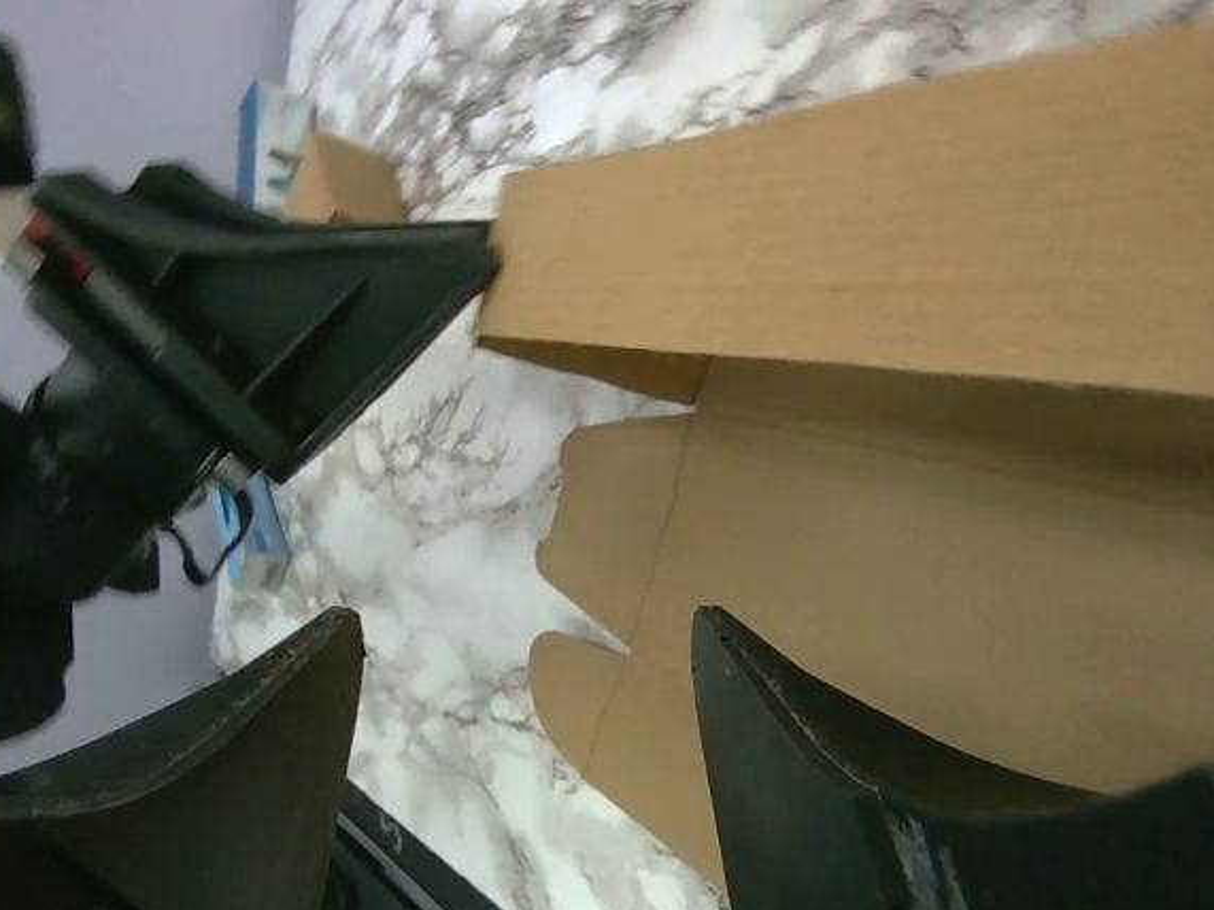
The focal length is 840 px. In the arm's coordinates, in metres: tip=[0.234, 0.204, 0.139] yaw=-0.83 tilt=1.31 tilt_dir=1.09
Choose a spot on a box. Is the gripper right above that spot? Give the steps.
Box: at (932, 307)
Going straight down, the gripper lands at: (904, 658)
Error right in the image ≈ 0.066 m
Error up in the image ≈ 0.043 m
Image right, in the arm's axes = (cos(yaw), sin(yaw)) = (cos(-0.83), sin(-0.83)) = (0.675, -0.738)
Image up, in the arm's axes = (-sin(yaw), cos(yaw)) = (0.738, 0.675)
Move = error right · image right + error up · image up = 0.066 · (0.675, -0.738) + 0.043 · (0.738, 0.675) = (0.076, -0.020) m
Goal = tip + move = (0.234, 0.204) + (0.076, -0.020) = (0.310, 0.184) m
Length of the move = √(0.076² + (-0.020)²) = 0.079 m
Lined up (within 0.02 m)? 0.079 ≥ 0.02, so no
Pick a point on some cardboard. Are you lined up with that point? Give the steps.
Cardboard: at (343, 181)
Going straight down, the gripper lands at: (904, 658)
Error right in the image ≈ -0.286 m
Error up in the image ≈ 0.297 m
Image right, in the arm's axes = (cos(yaw), sin(yaw)) = (cos(-0.83), sin(-0.83)) = (0.675, -0.738)
Image up, in the arm's axes = (-sin(yaw), cos(yaw)) = (0.738, 0.675)
Move = error right · image right + error up · image up = -0.286 · (0.675, -0.738) + 0.297 · (0.738, 0.675) = (0.026, 0.412) m
Goal = tip + move = (0.234, 0.204) + (0.026, 0.412) = (0.260, 0.616) m
Length of the move = √(0.026² + 0.412²) = 0.413 m
Lined up (within 0.02 m)? 0.413 ≥ 0.02, so no
